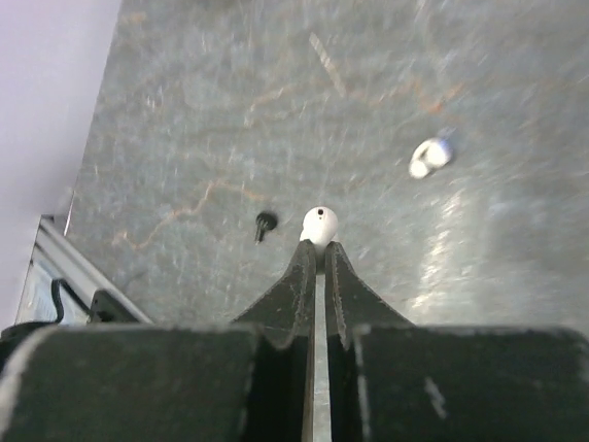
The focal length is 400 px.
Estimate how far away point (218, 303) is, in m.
0.392
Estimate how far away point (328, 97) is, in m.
0.337
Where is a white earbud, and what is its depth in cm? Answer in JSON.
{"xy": [321, 223], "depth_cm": 14.0}
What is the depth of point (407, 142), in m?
0.296
